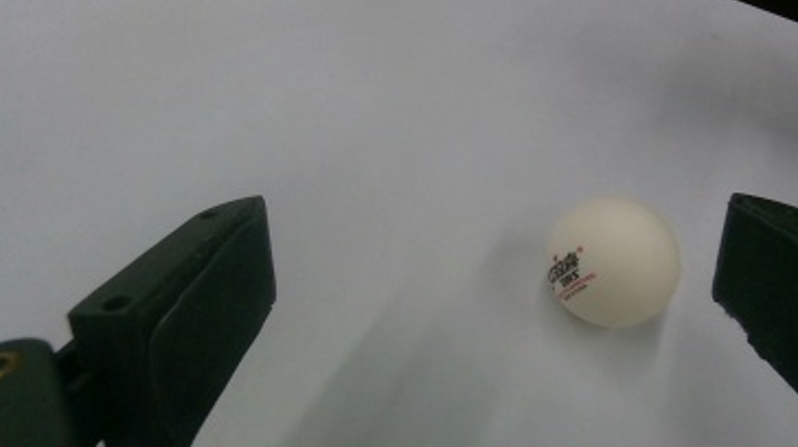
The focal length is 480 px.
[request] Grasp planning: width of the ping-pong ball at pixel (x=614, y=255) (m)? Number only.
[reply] 0.04
